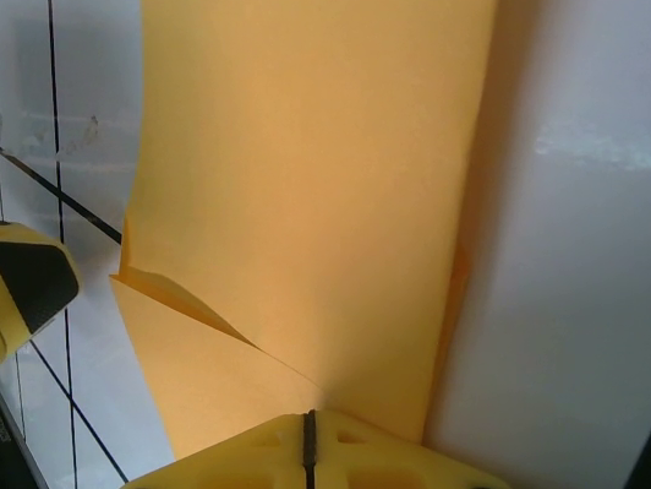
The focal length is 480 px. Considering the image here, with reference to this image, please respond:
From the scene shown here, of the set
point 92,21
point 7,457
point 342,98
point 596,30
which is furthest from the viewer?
point 7,457

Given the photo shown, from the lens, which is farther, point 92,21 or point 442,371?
point 92,21

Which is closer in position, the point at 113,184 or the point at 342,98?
the point at 342,98

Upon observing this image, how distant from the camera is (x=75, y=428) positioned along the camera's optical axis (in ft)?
0.728

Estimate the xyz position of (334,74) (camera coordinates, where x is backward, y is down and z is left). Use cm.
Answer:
(-8.0, -2.8, -0.1)

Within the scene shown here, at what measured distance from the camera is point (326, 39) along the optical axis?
81 millimetres

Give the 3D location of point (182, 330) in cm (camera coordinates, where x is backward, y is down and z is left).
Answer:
(-12.7, 2.3, 3.8)

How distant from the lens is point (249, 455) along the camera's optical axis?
0.235 feet

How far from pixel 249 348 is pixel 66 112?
0.120 m

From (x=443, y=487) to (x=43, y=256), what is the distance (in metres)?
0.118

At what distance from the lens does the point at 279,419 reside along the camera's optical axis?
8.4cm

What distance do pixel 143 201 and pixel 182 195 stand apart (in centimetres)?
2.2

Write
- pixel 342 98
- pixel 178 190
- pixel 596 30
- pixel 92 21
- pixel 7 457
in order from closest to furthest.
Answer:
pixel 596 30, pixel 342 98, pixel 178 190, pixel 92 21, pixel 7 457

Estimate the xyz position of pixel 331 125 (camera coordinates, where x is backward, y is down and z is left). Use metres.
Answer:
(-0.083, -0.020, -0.001)

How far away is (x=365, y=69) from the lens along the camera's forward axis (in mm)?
76

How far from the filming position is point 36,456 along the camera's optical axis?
0.985 feet

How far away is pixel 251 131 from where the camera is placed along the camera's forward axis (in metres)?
0.097

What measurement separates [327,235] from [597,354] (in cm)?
4.5

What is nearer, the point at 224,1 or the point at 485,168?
the point at 485,168

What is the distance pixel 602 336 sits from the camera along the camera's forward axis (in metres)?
0.058

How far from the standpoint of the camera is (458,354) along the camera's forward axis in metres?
0.072

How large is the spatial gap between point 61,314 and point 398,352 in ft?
0.607

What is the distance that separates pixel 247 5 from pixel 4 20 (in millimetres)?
178
